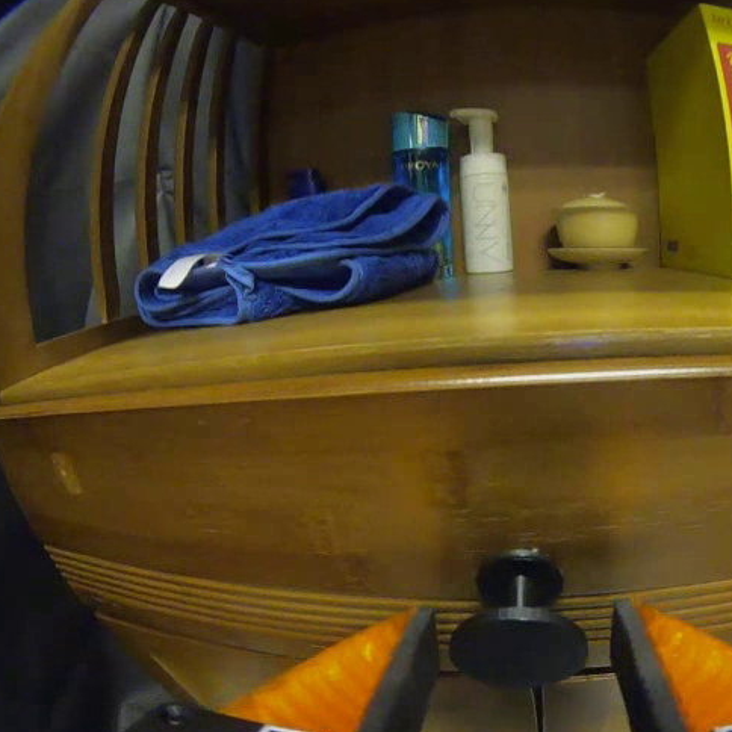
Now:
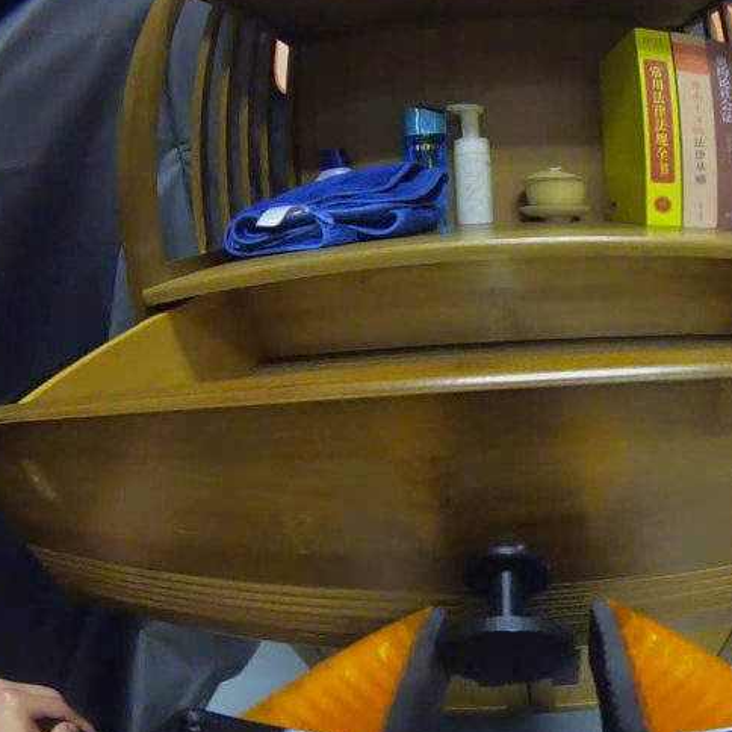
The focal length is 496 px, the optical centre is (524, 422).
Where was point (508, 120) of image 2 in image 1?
[531, 133]
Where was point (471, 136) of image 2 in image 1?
[483, 152]
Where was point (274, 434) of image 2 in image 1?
moved
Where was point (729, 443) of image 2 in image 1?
moved
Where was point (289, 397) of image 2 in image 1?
moved
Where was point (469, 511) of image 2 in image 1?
moved
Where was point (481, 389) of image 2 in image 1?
moved
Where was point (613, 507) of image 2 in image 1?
moved
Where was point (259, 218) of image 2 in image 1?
[163, 275]
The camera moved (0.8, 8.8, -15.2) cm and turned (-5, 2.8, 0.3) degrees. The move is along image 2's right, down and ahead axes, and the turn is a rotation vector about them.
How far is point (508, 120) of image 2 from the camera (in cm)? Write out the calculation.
Match in image 1: (531, 133)
Lens distortion: too large to triangulate
Depth ≈ 54.4 cm
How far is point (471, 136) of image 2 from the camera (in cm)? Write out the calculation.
Match in image 1: (483, 152)
Lens distortion: too large to triangulate
Depth ≈ 52.0 cm
